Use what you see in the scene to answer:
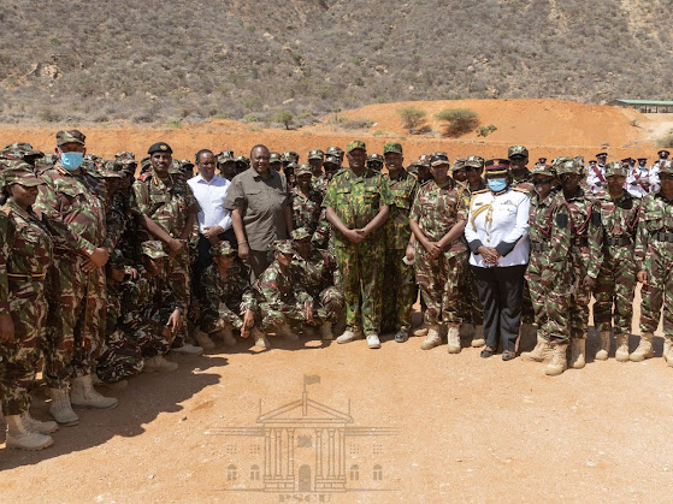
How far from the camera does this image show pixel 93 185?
454 cm

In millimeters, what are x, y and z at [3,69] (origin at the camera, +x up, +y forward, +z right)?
(10497, 31593, -19120)

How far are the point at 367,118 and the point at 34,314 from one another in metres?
27.8

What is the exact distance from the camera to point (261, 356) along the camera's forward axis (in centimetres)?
604

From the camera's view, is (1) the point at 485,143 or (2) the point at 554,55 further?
(2) the point at 554,55

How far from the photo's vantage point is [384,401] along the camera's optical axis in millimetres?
4981

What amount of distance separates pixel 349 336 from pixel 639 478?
3229mm

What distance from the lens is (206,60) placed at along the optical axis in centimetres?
3568

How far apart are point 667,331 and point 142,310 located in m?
4.99

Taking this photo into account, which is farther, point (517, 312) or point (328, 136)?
point (328, 136)

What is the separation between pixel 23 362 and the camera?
393 centimetres

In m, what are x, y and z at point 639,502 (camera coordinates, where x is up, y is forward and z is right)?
(-1.51, 3.54, 1.82)

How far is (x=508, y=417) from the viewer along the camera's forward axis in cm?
464

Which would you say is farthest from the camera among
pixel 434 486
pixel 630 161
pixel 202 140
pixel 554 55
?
pixel 554 55

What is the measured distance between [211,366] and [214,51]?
3495 cm

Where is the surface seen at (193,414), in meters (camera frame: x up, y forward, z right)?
(-1.36, 4.69, -1.20)

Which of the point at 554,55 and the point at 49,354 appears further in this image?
the point at 554,55

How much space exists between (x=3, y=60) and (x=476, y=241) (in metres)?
35.2

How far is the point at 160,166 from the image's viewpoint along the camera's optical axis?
18.3ft

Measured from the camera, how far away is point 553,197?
17.5ft

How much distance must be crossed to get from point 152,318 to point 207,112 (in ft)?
83.9

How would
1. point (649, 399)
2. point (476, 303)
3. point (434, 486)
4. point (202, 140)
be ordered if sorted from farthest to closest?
point (202, 140), point (476, 303), point (649, 399), point (434, 486)

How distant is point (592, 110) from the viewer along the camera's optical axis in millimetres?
31006
